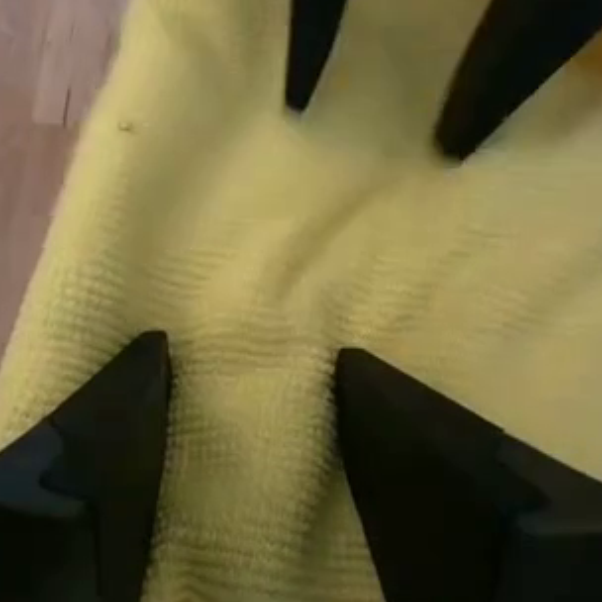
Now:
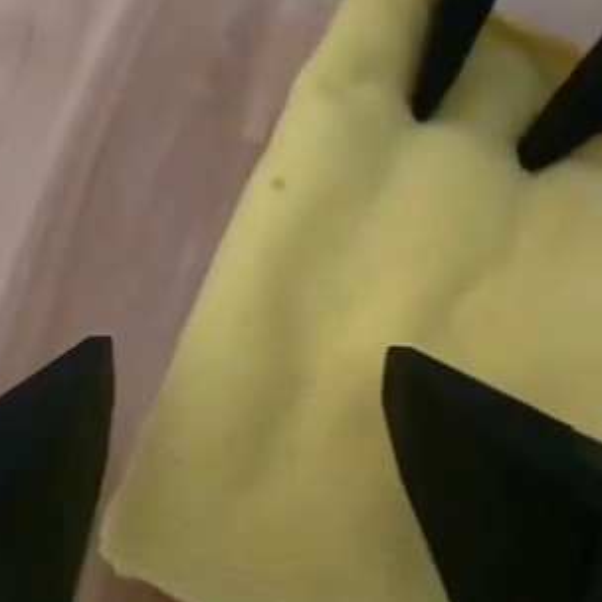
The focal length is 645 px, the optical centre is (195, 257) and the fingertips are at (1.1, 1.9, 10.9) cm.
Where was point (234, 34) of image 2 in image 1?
[8, 8]
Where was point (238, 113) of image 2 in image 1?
[26, 97]
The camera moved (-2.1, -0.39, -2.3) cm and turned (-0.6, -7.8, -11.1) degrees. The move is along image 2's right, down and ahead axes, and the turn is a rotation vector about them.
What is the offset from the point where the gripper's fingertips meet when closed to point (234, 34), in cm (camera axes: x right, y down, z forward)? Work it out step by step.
Match in image 1: (8, 8)
Lens distortion: small
Corrected for the turn = (8, 8) rotated by (0.6, 7.8, 11.1) degrees = (149, -16)
Shift in x = 149 - 234 = -85 px
Pixels from centre = 149 - 195 = -46 px
Depth = (focal length × move right - pixels from centre × move ahead) / shift = (645 × (-2.1) - (-46) × (-2.3)) / (-85) = (-1354.5 - 105.8) / (-85) = -1460.3 / (-85) = 17.2 cm
Right of the camera = (x - centre x) × depth / focal length = (234 - 195) × 17.2 / 645 = 1.0 cm
Down from the camera = (y - centre y) × depth / focal length = (34 - 257) × 17.2 / 645 = -5.9 cm
From the fingertips = (right, down, depth) - fingertips = (1.0, -5.9, 17.2) - (1.1, 1.9, 10.9) = (-0.1, -7.8, 6.3) cm
Is that point where the fingertips would close? no
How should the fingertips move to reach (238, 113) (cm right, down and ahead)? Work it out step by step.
Match in image 1: (26, 97)
Lens distortion: small
Corrected for the turn = (26, 97) rotated by (0.6, 7.8, 11.1) degrees = (150, 73)
Shift in x = 150 - 238 = -88 px
Pixels from centre = 150 - 195 = -45 px
Depth = (focal length × move right - pixels from centre × move ahead) / shift = (645 × (-2.1) - (-45) × (-2.3)) / (-88) = (-1354.5 - 103.5) / (-88) = -1458 / (-88) = 16.6 cm
Right of the camera = (x - centre x) × depth / focal length = (238 - 195) × 16.6 / 645 = 1.1 cm
Down from the camera = (y - centre y) × depth / focal length = (113 - 257) × 16.6 / 645 = -3.7 cm
From the fingertips = (right, down, depth) - fingertips = (1.1, -3.7, 16.6) - (1.1, 1.9, 10.9) = (0.0, -5.6, 5.7) cm
Is that point where the fingertips would close? no
